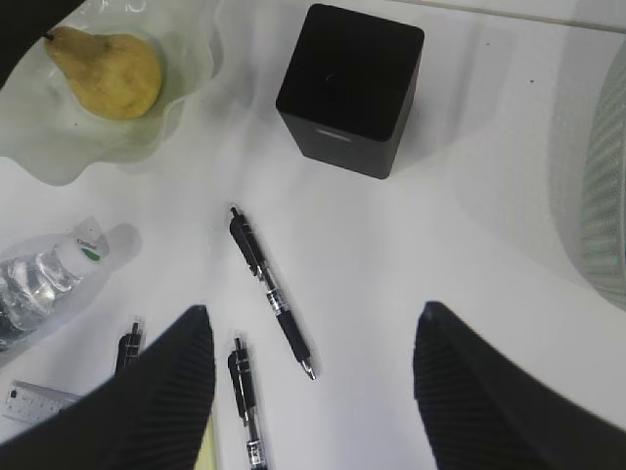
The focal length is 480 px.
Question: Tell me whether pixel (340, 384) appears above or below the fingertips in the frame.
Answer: Below.

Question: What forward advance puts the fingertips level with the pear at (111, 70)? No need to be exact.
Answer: 29 cm.

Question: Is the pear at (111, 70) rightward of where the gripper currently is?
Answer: No.

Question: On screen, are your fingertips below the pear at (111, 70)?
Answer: Yes.

